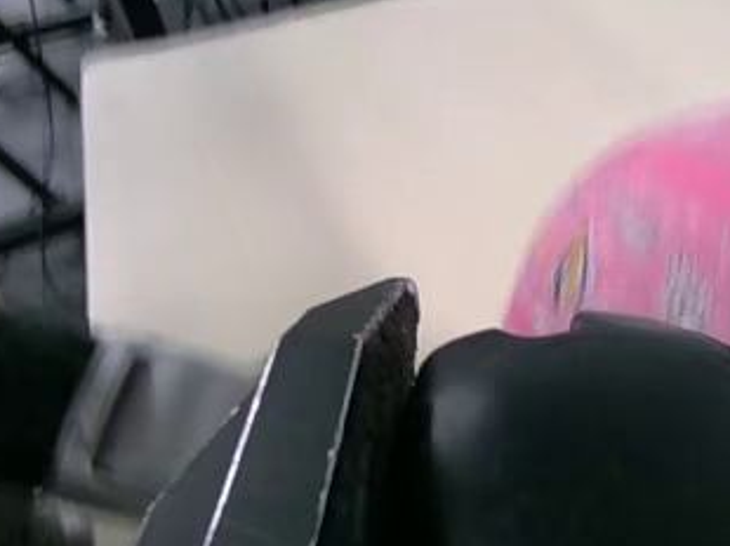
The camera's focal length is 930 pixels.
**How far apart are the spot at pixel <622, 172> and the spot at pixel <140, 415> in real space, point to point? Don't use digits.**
Nineteen centimetres

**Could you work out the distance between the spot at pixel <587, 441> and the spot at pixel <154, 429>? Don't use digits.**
Twenty-eight centimetres

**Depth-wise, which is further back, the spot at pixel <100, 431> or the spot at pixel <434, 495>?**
The spot at pixel <100, 431>

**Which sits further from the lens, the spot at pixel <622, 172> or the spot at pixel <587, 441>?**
The spot at pixel <622, 172>

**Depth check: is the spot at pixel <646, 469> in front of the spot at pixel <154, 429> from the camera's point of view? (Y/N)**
Y

